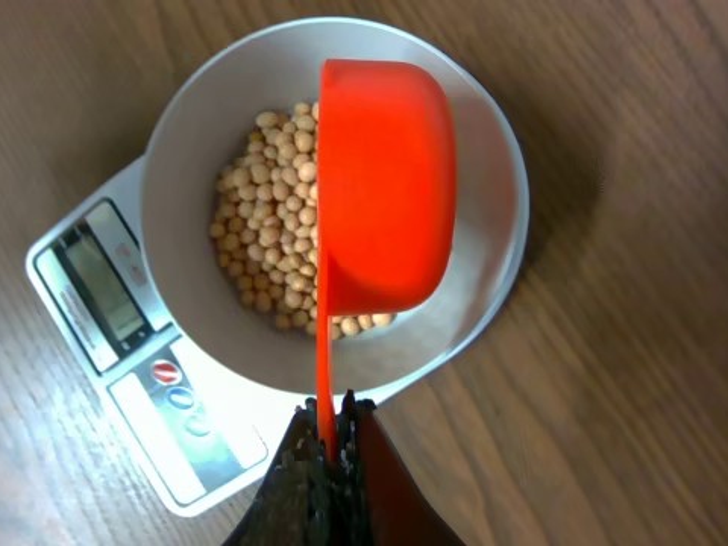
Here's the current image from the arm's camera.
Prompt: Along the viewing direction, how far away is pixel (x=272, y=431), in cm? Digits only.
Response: 21.4

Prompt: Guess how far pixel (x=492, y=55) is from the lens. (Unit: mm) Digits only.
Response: 232

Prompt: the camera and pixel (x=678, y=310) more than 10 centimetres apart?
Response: yep

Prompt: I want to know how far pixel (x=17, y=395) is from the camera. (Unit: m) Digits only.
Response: 0.241

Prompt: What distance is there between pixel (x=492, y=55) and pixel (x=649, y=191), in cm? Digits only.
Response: 9.3

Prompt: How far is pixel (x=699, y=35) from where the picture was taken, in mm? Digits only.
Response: 228

